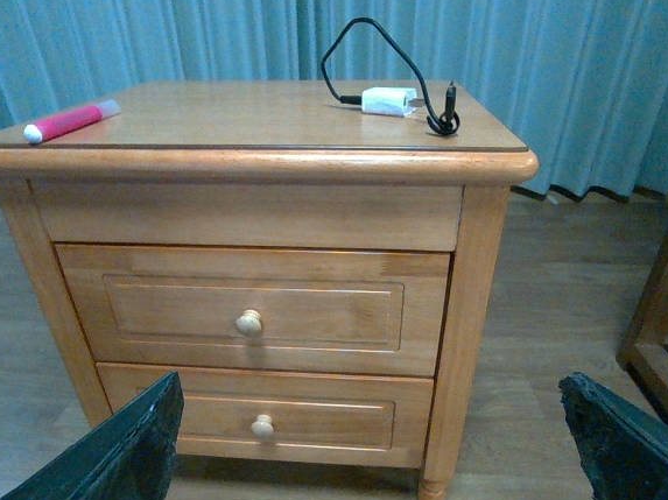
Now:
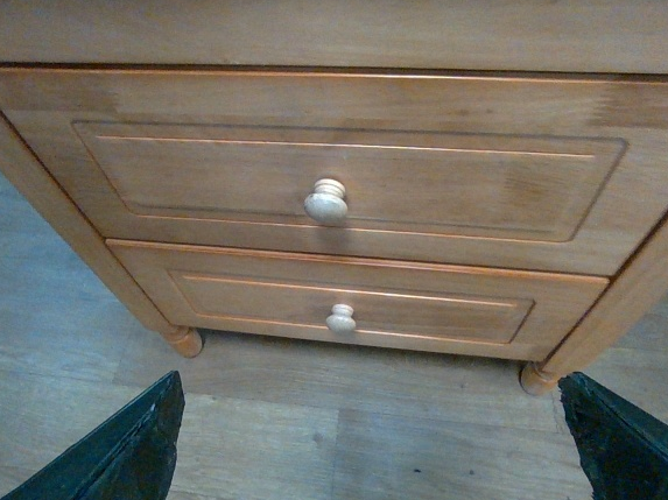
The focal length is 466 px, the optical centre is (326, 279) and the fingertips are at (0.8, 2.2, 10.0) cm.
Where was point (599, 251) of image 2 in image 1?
[418, 356]
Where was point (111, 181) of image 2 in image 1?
[115, 314]
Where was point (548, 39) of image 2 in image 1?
[349, 234]
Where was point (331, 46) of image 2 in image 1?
[250, 236]
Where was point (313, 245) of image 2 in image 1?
[242, 361]
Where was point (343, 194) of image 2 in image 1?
[259, 318]
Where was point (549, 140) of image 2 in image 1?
[365, 283]
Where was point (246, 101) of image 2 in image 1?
[205, 263]
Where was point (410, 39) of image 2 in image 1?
[286, 233]
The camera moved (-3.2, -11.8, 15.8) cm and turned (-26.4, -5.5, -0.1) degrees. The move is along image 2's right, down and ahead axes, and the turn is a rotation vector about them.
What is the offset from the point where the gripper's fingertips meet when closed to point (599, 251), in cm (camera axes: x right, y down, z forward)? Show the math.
Same point in image 1: (418, 356)
Lens distortion: small
Without the rotation = (418, 356) rotated by (26.4, 5.5, 0.1) degrees = (470, 136)
Shift in x = 470 − 599 = -129 px
Pixels from centre = 470 − 326 = 144 px
Depth = (focal length × move right − pixels from centre × move ahead) ÷ shift = (466 × (-3.2) − 144 × 15.8) ÷ (-129) = (-1491.2 − 2275.2) ÷ (-129) = -3766.4 ÷ (-129) = 29.2 cm
Right of the camera ≈ 17.3 cm
Down from the camera ≈ -1.8 cm
From the fingertips = (right, down, depth) − fingertips = (17.3, -1.8, 29.2) − (0.8, 2.2, 10.0) = (16.5, -4.0, 19.2) cm
If I closed now, would that point be between the fingertips? no
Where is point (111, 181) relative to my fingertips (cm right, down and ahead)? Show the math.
Same point in image 1: (115, 314)
Lens distortion: small
Without the rotation = (115, 314) rotated by (26.4, 5.5, 0.1) degrees = (154, 92)
Shift in y = 92 − 181 = -89 px
Pixels from centre = 92 − 279 = -187 px
Depth = (focal length × move down − pixels from centre × move ahead) ÷ shift = (466 × (-11.8) − (-187) × 15.8) ÷ (-89) = (-5498.8 − (-2954.6)) ÷ (-89) = -2544.2 ÷ (-89) = 28.6 cm
Right of the camera ≈ -13.4 cm
Down from the camera ≈ -6.1 cm
From the fingertips = (right, down, depth) − fingertips = (-13.4, -6.1, 28.6) − (0.8, 2.2, 10.0) = (-14.2, -8.3, 18.6) cm
If I closed now, would that point be between the fingertips? no
